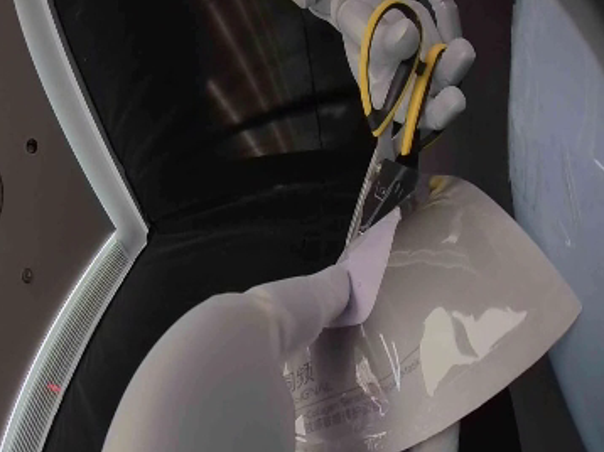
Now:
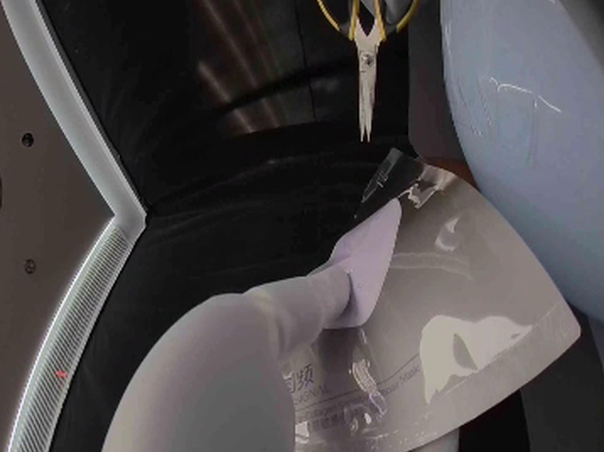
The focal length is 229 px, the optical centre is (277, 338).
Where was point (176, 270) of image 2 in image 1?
[174, 293]
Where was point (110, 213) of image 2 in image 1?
[111, 227]
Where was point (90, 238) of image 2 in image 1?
[90, 251]
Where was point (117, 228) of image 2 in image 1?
[118, 243]
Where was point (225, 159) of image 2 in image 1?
[230, 181]
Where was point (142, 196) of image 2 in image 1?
[145, 212]
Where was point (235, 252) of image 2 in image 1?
[235, 280]
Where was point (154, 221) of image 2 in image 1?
[155, 239]
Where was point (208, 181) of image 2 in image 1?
[212, 202]
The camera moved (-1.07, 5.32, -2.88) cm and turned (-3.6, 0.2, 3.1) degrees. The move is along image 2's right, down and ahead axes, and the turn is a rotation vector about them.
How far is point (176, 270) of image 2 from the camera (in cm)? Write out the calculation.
Match in image 1: (174, 293)
Lens distortion: too large to triangulate
Depth by eye ≈ 97.1 cm
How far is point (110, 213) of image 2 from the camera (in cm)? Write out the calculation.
Match in image 1: (111, 227)
Lens distortion: too large to triangulate
Depth by eye ≈ 98.5 cm
